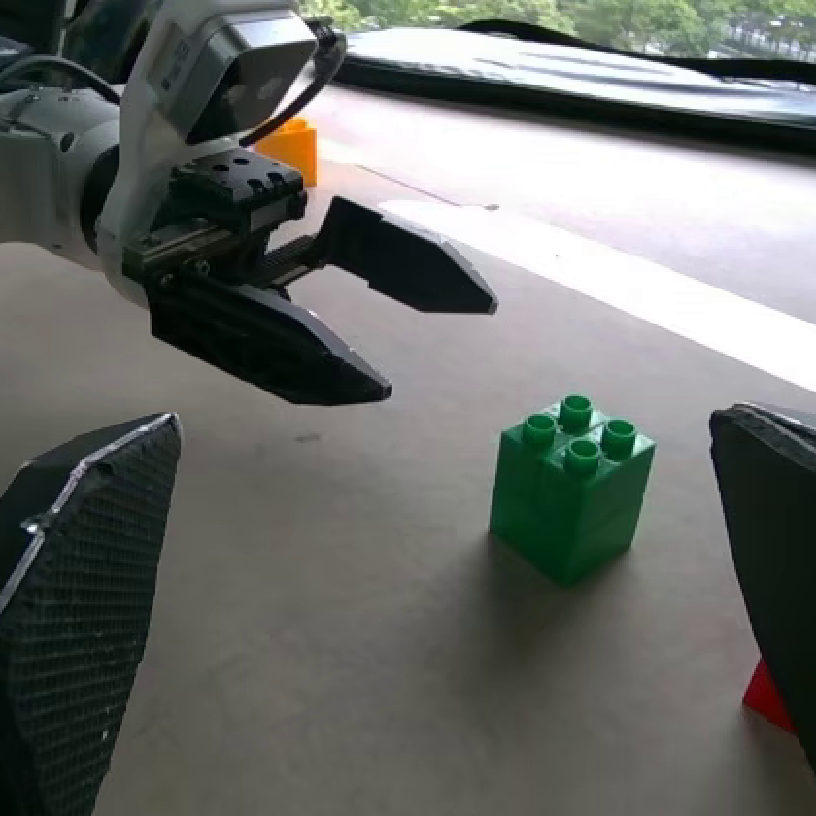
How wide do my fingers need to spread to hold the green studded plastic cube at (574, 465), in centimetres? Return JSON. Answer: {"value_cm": 4.2}
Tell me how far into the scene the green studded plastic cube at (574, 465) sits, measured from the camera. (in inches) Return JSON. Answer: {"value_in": 7.9}
